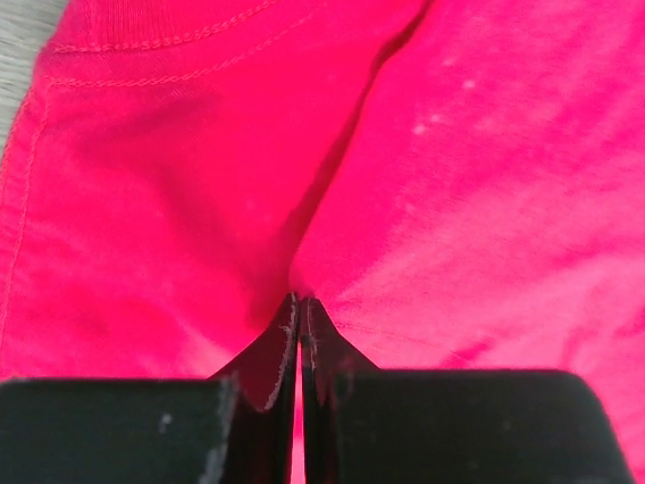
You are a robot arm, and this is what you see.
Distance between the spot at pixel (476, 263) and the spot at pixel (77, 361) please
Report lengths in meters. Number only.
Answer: 0.149
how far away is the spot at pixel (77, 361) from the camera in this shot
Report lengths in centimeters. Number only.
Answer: 14.9
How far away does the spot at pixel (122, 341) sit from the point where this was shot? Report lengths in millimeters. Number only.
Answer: 151
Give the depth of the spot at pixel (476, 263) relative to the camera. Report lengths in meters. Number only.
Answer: 0.173
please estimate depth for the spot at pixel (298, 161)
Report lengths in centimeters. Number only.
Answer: 13.9
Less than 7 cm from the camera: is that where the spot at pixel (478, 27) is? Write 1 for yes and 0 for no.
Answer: 0
